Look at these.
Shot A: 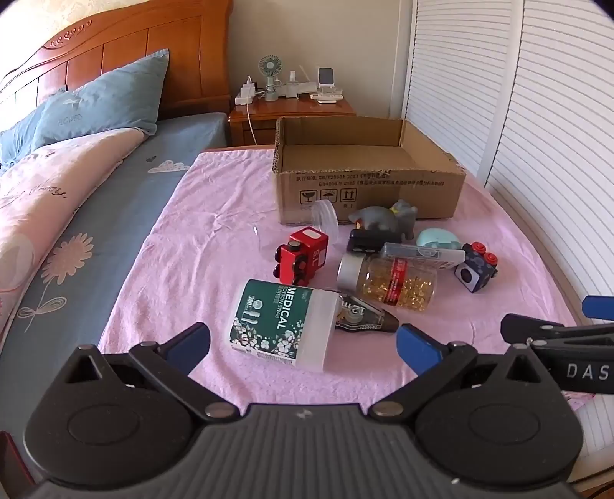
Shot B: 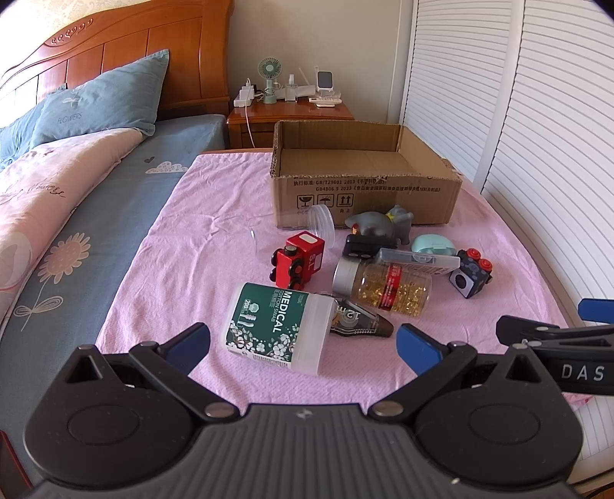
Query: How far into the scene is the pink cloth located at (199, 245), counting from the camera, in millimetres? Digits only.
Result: 345
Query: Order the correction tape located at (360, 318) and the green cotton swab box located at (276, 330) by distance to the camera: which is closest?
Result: green cotton swab box
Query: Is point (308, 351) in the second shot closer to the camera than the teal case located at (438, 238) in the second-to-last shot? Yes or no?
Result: Yes.
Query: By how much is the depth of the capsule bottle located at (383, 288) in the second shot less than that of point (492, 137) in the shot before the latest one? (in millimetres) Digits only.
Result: 352
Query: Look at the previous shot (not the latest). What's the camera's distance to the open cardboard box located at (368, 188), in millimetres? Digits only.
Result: 331
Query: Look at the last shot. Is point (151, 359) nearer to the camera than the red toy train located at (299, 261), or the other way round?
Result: point (151, 359)
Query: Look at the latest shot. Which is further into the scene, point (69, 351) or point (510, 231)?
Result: point (510, 231)
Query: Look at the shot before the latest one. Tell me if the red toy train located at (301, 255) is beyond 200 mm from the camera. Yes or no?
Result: Yes.
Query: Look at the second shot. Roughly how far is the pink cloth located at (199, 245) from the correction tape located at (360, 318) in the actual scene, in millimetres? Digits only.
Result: 216
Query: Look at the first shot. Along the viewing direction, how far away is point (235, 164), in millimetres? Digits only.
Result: 498
